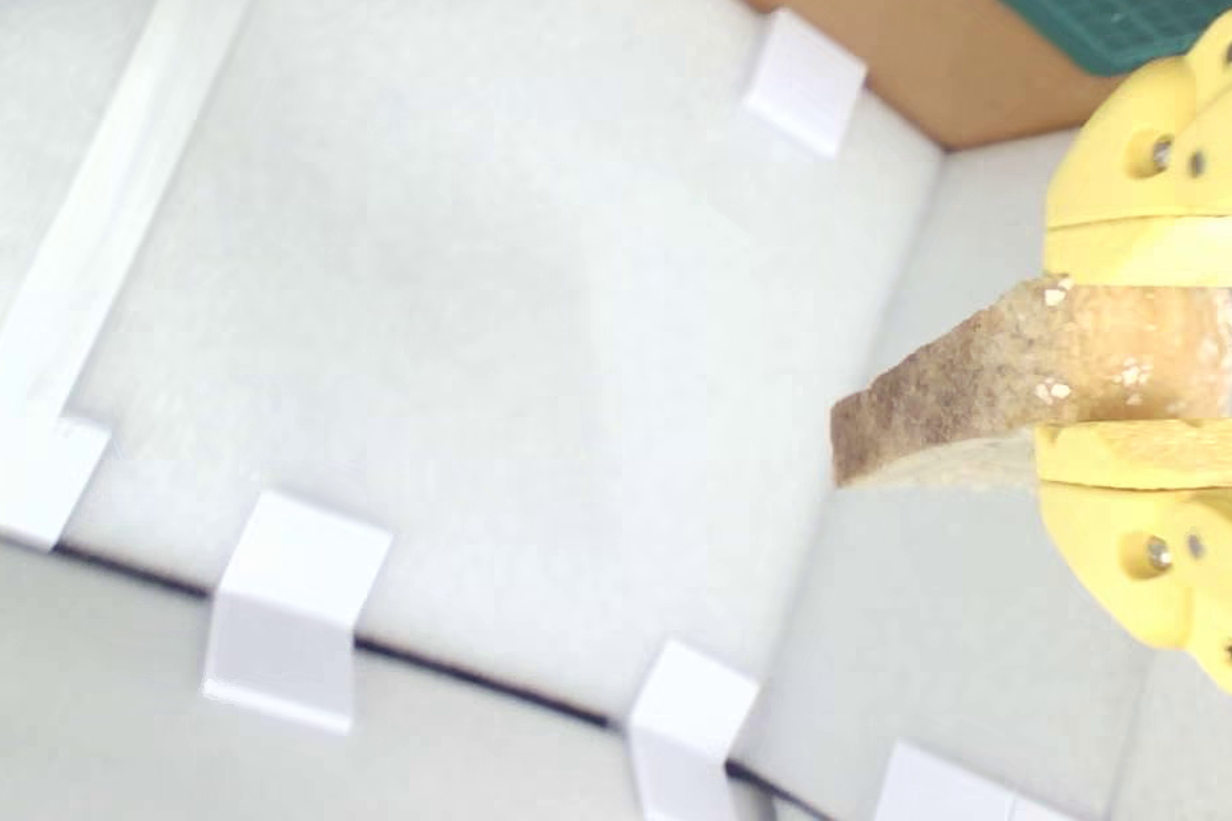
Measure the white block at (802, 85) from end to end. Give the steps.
Physical span ~ 6.3 cm
Edges: (777, 126), (831, 39)
Span in pixels = sqrt((831 - 777)**2 + (126 - 39)**2) = 102 px
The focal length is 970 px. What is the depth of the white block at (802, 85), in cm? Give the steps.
Distance from the camera = focal length * physical span / span in pixels = 970 * 6.3 / 102 = 59.9 cm
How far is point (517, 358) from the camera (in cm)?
52.1
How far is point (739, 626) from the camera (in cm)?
59.3
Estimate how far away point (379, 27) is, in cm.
48.7
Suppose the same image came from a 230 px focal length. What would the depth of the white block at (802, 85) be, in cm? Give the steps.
Distance from the camera = focal length * physical span / span in pixels = 230 * 6.3 / 102 = 14.2 cm
